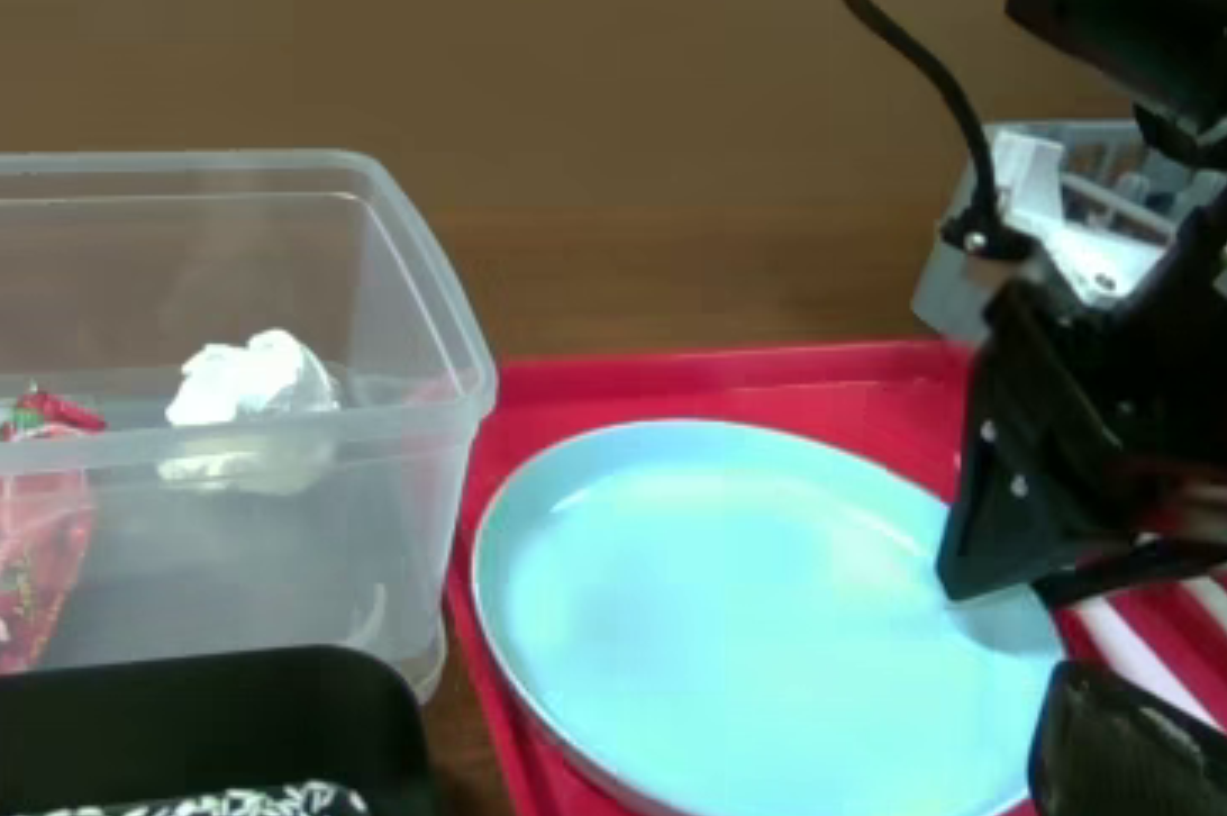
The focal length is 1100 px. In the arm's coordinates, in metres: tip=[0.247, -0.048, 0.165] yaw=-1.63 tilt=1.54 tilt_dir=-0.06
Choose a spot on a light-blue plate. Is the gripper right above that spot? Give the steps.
Light-blue plate: at (753, 669)
Going straight down, the gripper lands: below the image
Gap right in the image ≈ 0.092 m
Gap up in the image ≈ 0.182 m
Image right, in the arm's axes = (cos(yaw), sin(yaw)) = (cos(-1.63), sin(-1.63)) = (-0.059, -0.998)
Image up, in the arm's axes = (-sin(yaw), cos(yaw)) = (0.998, -0.059)
Move = gap right × image right + gap up × image up = 0.092 × (-0.059, -0.998) + 0.182 × (0.998, -0.059) = (0.176, -0.103) m
New position = tip + move = (0.247, -0.048) + (0.176, -0.103) = (0.423, -0.151) m
Distance to move = √(0.176² + (-0.103)²) = 0.204 m
Lined up (within 0.02 m)? 0.204 ≥ 0.02, so no
